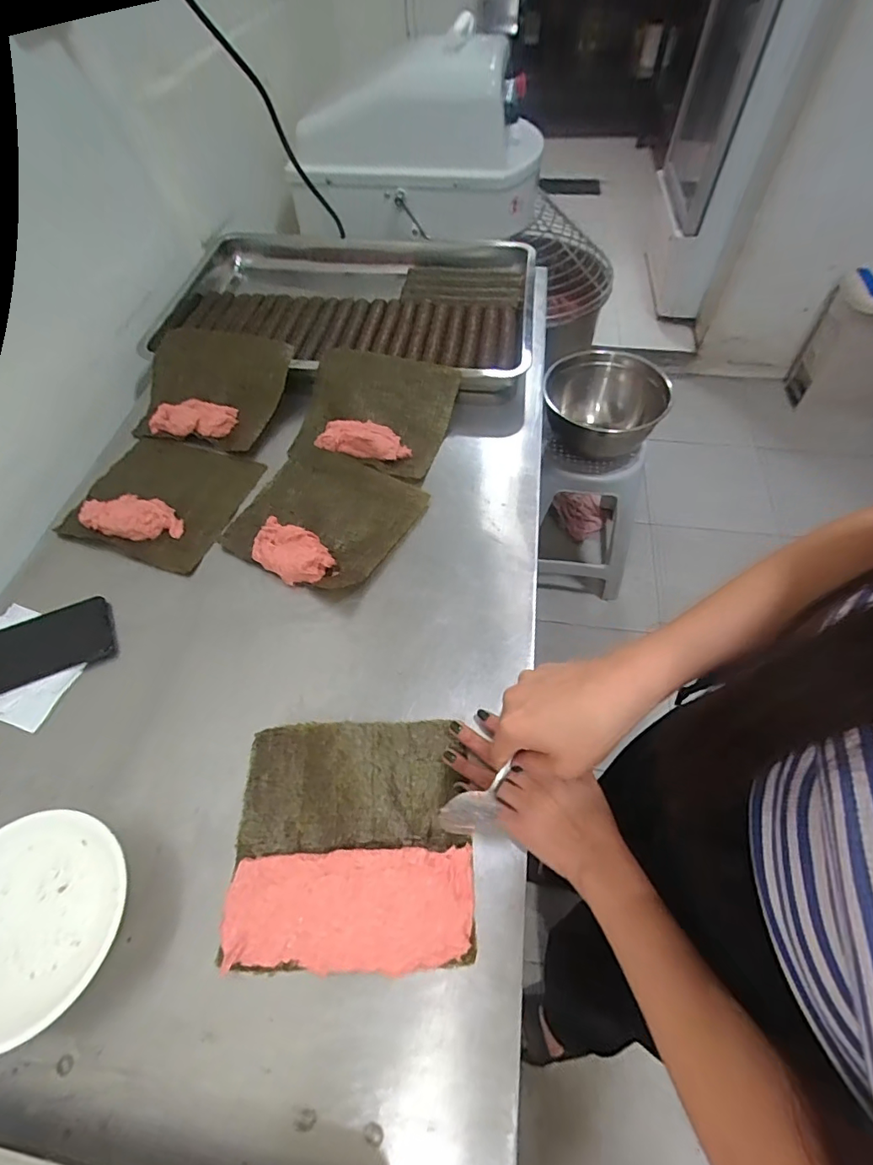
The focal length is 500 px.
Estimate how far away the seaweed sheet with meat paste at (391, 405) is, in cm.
69.1
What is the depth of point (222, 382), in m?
0.707
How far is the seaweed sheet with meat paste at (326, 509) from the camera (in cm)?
61.1
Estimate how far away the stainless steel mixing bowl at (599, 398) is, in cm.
116.8
